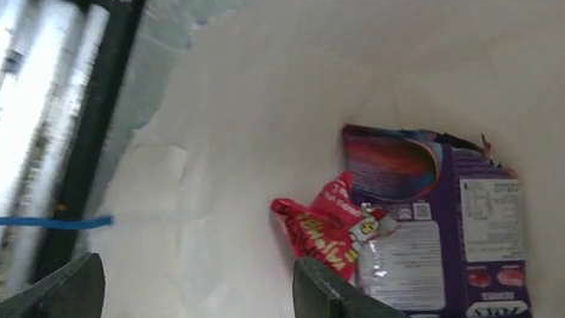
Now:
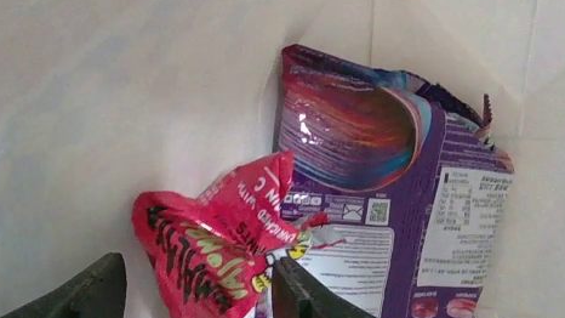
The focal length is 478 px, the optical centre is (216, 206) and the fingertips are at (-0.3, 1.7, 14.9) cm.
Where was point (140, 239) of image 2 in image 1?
[278, 223]
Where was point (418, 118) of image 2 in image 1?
[434, 152]
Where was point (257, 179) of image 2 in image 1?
[333, 186]
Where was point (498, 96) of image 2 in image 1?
[492, 134]
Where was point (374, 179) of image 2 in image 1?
[413, 191]
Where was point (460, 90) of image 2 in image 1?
[463, 134]
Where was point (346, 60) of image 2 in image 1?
[381, 128]
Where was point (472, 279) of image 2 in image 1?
[510, 254]
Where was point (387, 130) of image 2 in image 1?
[414, 162]
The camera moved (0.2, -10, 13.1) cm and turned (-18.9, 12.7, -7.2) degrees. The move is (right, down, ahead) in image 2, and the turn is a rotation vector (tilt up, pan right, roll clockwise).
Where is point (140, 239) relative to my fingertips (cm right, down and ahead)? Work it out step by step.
Match in image 1: (278, 223)
Lens distortion: small
Without the rotation = (278, 223) rotated by (18.9, -12.7, 7.2) degrees = (179, 62)
Disparity in y = 62 - 239 = -177 px
Pixels from centre = 62 - 206 = -144 px
Depth = (focal length * move down - pixels from centre * move ahead) / disparity = (478 * (-10) - (-144) * 13.1) / (-177) = (-4780 - (-1886.4)) / (-177) = -2893.6 / (-177) = 16.3 cm
Right of the camera = (x - centre x) * depth / focal length = (140 - 216) * 16.3 / 478 = -2.6 cm
Down from the camera = (y - centre y) * depth / focal length = (239 - 206) * 16.3 / 478 = 1.1 cm
Offset = (right, down, depth) - fingertips = (-2.6, 1.1, 16.3) - (-0.3, 1.7, 14.9) = (-2.3, -0.6, 1.4) cm
Between the fingers? maybe
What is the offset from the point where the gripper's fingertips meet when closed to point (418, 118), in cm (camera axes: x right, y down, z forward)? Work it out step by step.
Match in image 1: (434, 152)
Lens distortion: small
Without the rotation = (434, 152) rotated by (18.9, -12.7, 7.2) degrees = (343, 13)
Disparity in y = 13 - 118 = -105 px
Pixels from centre = 13 - 206 = -193 px
Depth = (focal length * move down - pixels from centre * move ahead) / disparity = (478 * (-10) - (-193) * 13.1) / (-105) = (-4780 - (-2528.3)) / (-105) = -2251.7 / (-105) = 21.4 cm
Right of the camera = (x - centre x) * depth / focal length = (418 - 216) * 21.4 / 478 = 9.0 cm
Down from the camera = (y - centre y) * depth / focal length = (118 - 206) * 21.4 / 478 = -3.9 cm
Offset = (right, down, depth) - fingertips = (9.0, -3.9, 21.4) - (-0.3, 1.7, 14.9) = (9.3, -5.6, 6.5) cm
Between the fingers? no
